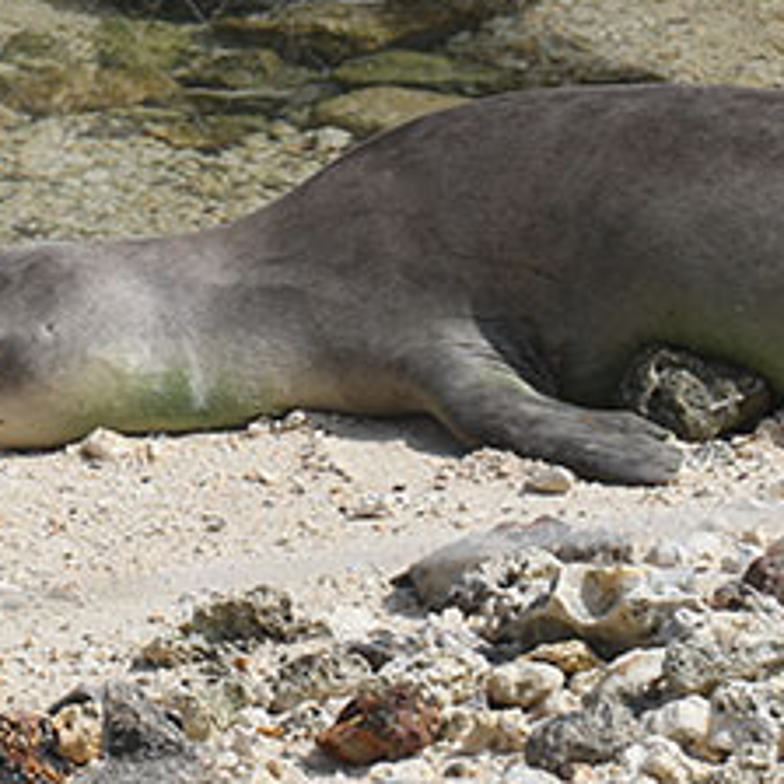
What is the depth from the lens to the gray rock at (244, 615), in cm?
717.2
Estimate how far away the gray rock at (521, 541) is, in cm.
742.2
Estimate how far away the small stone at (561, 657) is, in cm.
663.7
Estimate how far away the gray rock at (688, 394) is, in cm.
904.7
